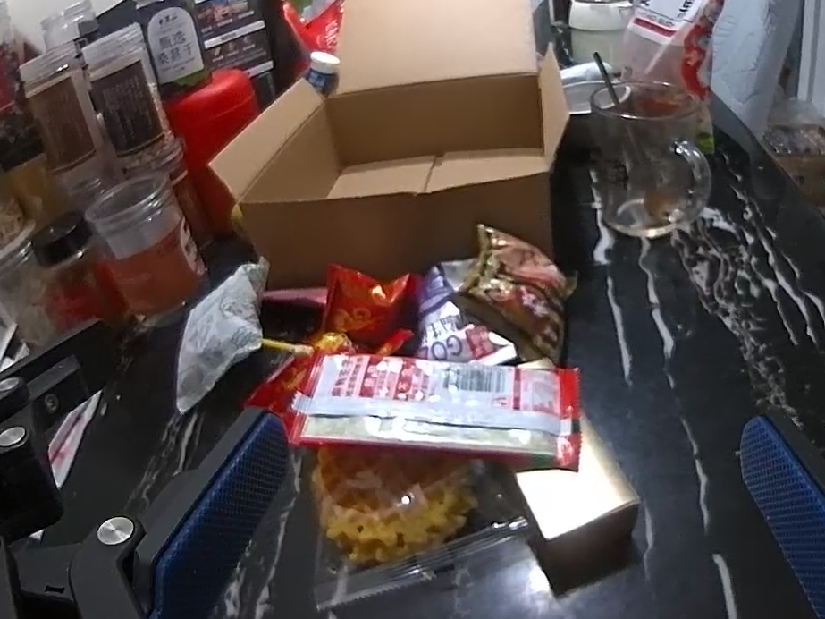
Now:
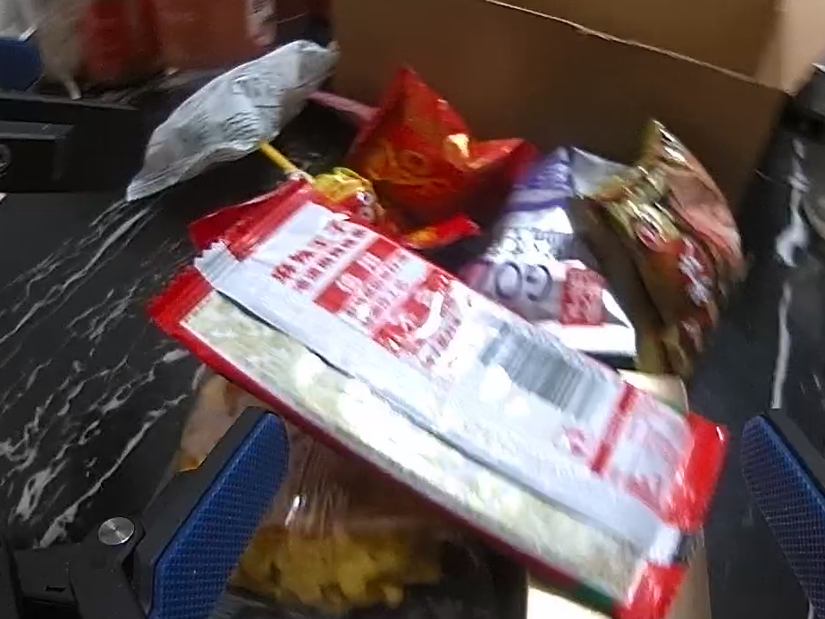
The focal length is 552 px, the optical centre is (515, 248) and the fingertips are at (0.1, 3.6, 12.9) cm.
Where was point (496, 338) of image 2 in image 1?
[446, 375]
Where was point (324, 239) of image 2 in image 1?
[344, 370]
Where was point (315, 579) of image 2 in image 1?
[421, 527]
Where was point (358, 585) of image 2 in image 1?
[443, 519]
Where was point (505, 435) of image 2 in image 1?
[470, 411]
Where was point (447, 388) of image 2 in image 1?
[436, 404]
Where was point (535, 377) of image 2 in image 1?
[472, 384]
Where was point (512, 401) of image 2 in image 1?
[467, 397]
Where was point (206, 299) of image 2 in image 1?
[306, 420]
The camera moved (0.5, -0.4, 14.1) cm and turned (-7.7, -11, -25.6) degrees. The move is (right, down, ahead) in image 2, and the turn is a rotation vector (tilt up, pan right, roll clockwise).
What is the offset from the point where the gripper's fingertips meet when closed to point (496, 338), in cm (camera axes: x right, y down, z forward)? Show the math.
Match in image 1: (446, 375)
Lens distortion: small
Corrected for the turn = (446, 375) rotated by (7.7, 11, 25.6) degrees = (519, 282)
Disparity in y = 282 - 338 = -56 px
Pixels from centre = 282 - 248 = 34 px
Depth = (focal length * move down - pixels from centre * move ahead) / disparity = (552 * (-0.4) - 34 * 14.1) / (-56) = (-220.8 - 479.4) / (-56) = -700.2 / (-56) = 12.5 cm
Right of the camera = (x - centre x) * depth / focal length = (496 - 515) * 12.5 / 552 = -0.4 cm
Down from the camera = (y - centre y) * depth / focal length = (338 - 248) * 12.5 / 552 = 2.0 cm
Offset = (right, down, depth) - fingertips = (-0.4, 2.0, 12.5) - (0.1, 3.6, 12.9) = (-0.5, -1.6, -0.4) cm
Is that point where the fingertips would close? maybe
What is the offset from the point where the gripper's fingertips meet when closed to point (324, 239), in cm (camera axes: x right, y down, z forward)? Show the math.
Match in image 1: (344, 370)
Lens distortion: too large to triangulate
Depth ≈ 13.7 cm
Right of the camera ≈ -5.0 cm
Down from the camera ≈ -0.2 cm
Offset = (right, down, depth) - fingertips = (-5.0, -0.2, 13.7) - (0.1, 3.6, 12.9) = (-5.1, -3.8, 0.8) cm
Is that point where the fingertips would close? no
